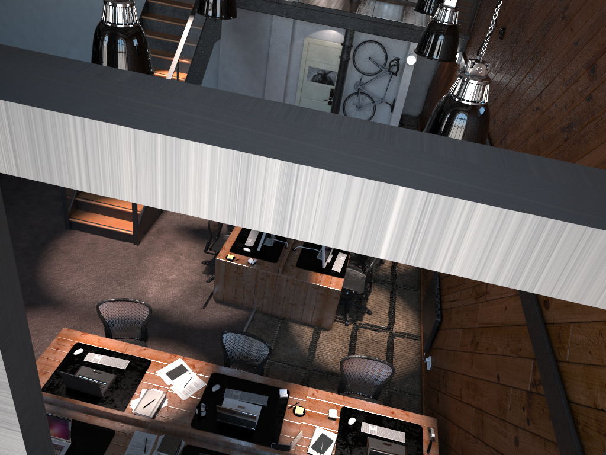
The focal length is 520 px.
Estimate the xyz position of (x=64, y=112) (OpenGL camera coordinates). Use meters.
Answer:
(-0.16, 0.08, -0.36)

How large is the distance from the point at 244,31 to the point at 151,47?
295cm

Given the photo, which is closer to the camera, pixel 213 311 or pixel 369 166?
pixel 369 166

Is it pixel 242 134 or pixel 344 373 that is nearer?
pixel 242 134

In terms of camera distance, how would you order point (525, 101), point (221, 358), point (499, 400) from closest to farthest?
point (499, 400) → point (525, 101) → point (221, 358)

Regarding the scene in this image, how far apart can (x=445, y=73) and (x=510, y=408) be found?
30.0 feet

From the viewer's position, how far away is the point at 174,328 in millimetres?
6923

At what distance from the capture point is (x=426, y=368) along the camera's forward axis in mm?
6885

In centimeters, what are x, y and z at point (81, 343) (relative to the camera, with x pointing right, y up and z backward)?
(-235, -123, -558)

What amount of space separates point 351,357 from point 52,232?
531 centimetres

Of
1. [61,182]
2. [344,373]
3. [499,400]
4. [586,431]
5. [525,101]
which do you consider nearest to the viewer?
[61,182]

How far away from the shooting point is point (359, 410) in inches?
212

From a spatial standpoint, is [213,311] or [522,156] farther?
[213,311]

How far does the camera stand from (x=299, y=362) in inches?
266

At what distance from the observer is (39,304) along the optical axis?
692 cm

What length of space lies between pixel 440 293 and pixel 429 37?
11.4 feet

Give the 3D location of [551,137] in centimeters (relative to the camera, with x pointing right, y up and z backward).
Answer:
(203, 74, -430)

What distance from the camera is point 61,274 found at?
746cm

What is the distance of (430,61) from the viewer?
45.7 feet

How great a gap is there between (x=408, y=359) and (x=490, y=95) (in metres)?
3.65

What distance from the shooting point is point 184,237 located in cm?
858

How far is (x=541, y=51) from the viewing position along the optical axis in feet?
16.6

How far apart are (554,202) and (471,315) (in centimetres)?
538
